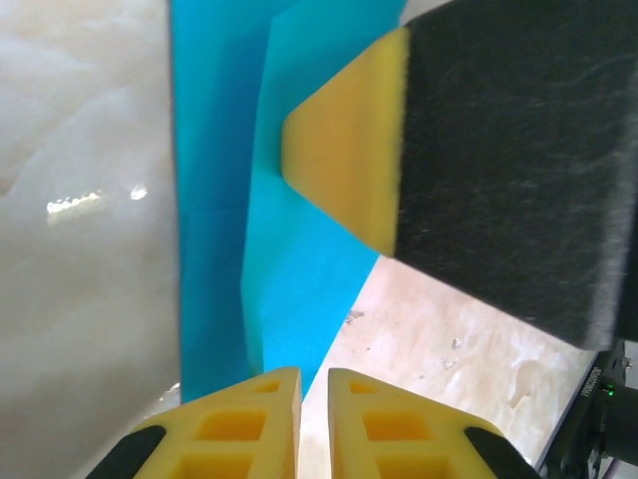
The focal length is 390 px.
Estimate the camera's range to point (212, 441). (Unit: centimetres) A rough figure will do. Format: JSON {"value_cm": 6}
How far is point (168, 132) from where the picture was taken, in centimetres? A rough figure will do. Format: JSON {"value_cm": 10}
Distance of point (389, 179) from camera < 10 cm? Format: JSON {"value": true}
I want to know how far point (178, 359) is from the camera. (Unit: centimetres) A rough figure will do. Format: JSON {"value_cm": 10}
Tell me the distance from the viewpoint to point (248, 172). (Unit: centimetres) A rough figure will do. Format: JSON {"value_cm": 11}
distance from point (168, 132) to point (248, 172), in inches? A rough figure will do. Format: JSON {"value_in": 1}
